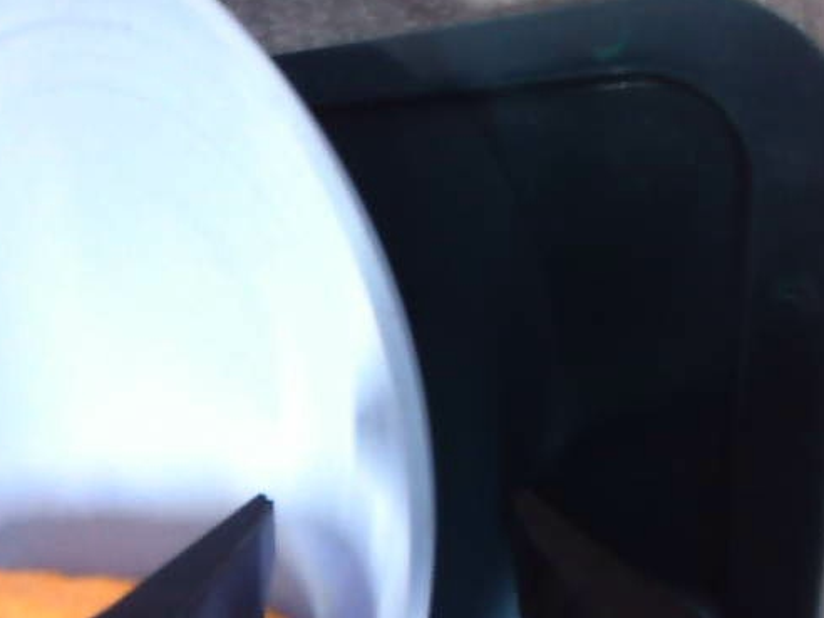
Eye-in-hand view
How far away from the fingertips is the black tray at <645, 272>? (Unit: inches) Roughly is fine. Write numbers in words.

two inches

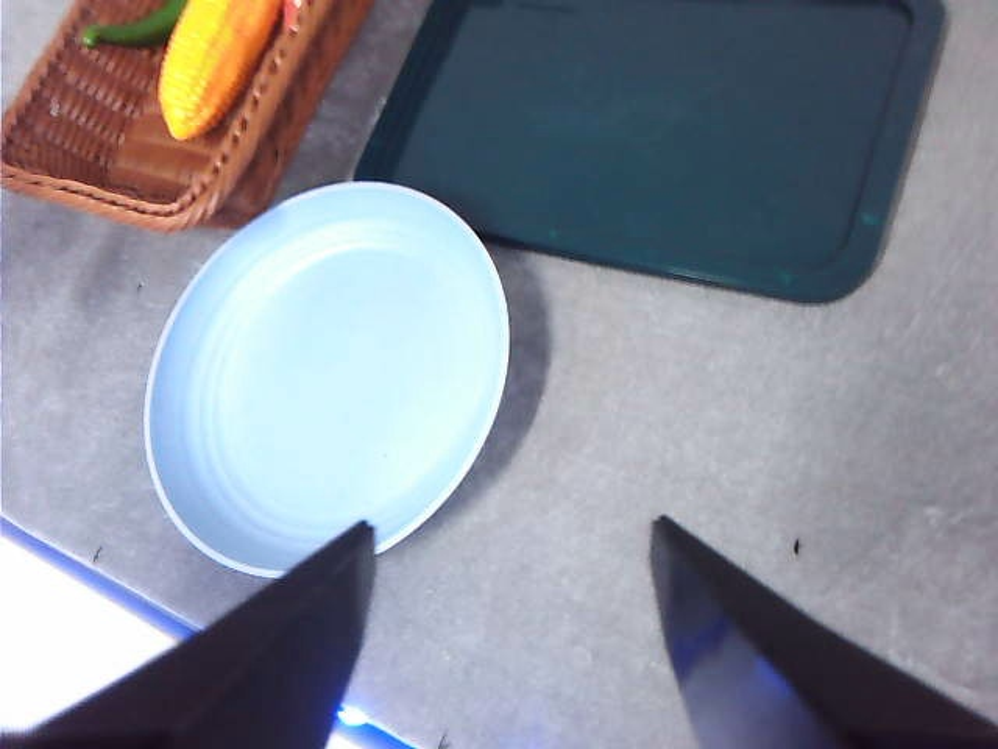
How far away from the fingertips is the basket at <158, 141>? (Unit: inches) Roughly is fine. Write numbers in words.

seventeen inches

